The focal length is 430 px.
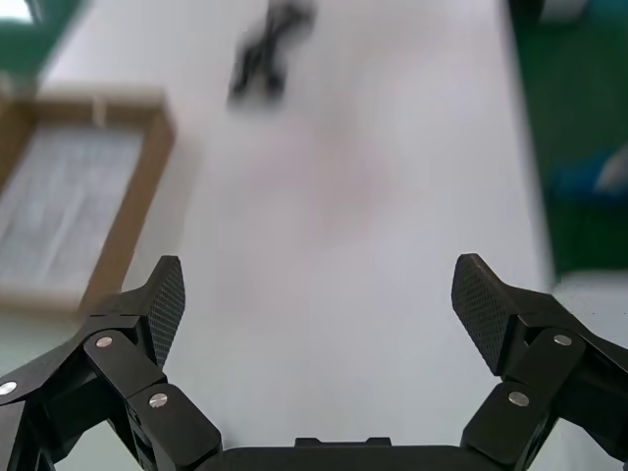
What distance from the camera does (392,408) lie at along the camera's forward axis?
342 millimetres

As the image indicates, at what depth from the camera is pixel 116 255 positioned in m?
0.390

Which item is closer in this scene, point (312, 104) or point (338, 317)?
point (338, 317)

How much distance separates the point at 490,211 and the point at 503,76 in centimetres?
19.5

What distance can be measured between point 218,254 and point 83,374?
0.321 meters

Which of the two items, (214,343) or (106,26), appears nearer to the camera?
(214,343)

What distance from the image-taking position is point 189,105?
515 millimetres

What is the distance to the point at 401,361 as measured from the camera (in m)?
0.362

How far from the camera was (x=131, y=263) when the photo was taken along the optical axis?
0.413m

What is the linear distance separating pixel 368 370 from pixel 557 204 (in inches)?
50.04

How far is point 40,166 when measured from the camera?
46.7 cm

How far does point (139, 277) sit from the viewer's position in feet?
1.325

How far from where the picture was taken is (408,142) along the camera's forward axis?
47.6 cm

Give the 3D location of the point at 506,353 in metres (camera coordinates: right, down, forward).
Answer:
(0.055, 0.034, 0.125)

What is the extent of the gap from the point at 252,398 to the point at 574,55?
74.30 inches

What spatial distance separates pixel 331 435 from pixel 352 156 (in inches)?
11.01

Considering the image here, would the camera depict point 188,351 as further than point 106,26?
No

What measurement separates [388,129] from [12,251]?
0.421 metres

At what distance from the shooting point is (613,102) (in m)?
1.568

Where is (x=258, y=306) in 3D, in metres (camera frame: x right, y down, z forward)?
(-0.051, 0.065, 0.389)

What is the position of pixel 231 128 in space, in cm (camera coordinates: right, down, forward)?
(-9.7, -12.5, 49.5)
